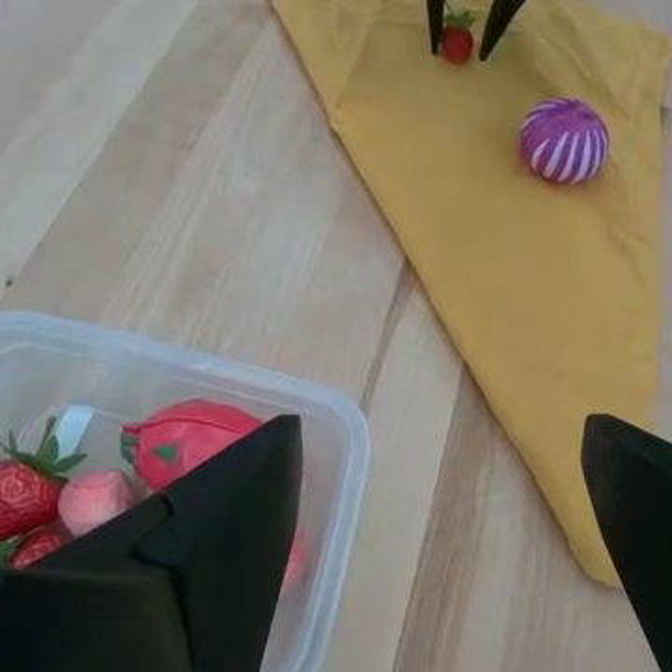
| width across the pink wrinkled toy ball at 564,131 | 5 centimeters |
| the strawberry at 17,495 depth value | 24 centimeters |
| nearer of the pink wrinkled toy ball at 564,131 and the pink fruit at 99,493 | The pink fruit |
